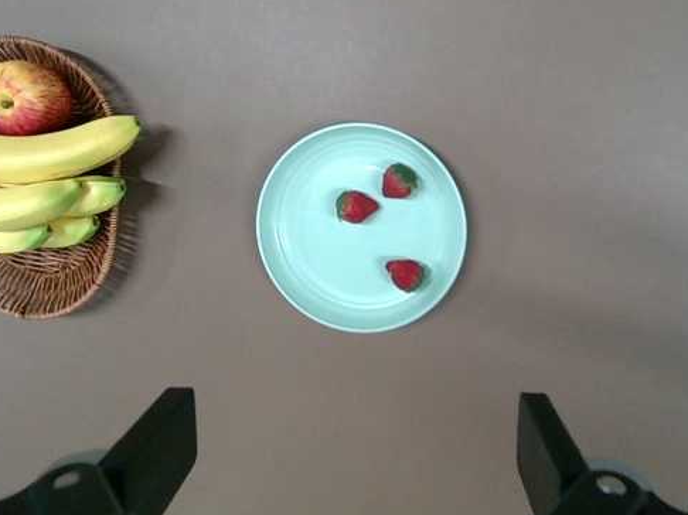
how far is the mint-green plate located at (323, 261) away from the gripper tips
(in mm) 383
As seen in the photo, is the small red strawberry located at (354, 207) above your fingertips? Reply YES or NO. YES
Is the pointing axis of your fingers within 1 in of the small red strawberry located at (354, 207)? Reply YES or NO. NO
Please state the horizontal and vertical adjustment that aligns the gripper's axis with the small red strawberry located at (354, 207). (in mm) left by 25 and up by 41
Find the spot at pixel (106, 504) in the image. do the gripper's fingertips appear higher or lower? higher
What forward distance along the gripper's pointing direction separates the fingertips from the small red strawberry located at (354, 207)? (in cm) 34.7
